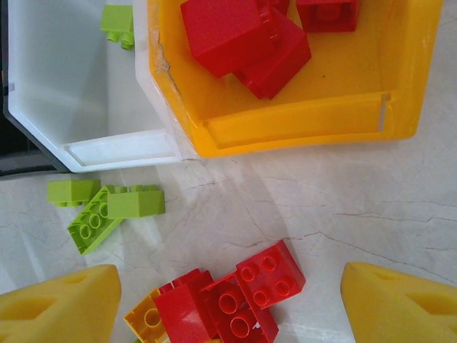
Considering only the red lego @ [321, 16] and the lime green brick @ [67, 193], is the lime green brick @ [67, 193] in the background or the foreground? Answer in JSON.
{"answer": "the background"}

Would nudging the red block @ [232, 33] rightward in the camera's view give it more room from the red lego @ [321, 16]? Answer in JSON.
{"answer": "no"}

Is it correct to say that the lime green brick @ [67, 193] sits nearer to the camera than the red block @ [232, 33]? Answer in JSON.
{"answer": "no"}

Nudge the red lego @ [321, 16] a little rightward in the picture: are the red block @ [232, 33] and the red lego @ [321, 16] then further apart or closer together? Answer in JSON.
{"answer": "further apart"}

